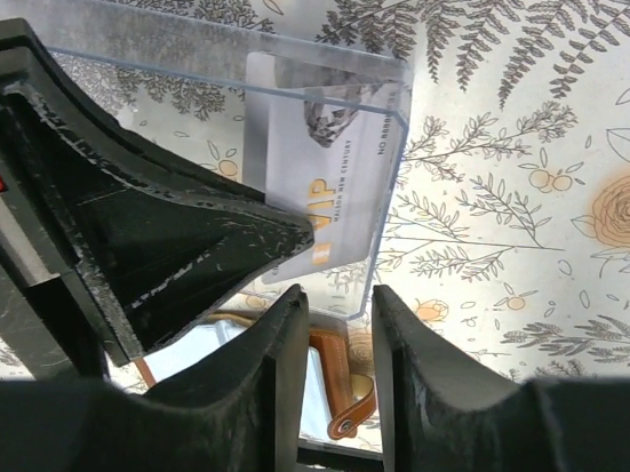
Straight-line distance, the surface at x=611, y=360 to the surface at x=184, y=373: 272 mm.
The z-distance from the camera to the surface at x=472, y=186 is 230 mm.
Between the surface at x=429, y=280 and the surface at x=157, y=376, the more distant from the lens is the surface at x=157, y=376.
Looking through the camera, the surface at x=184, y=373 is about 88 mm away.
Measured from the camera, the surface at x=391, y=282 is 274 mm away.
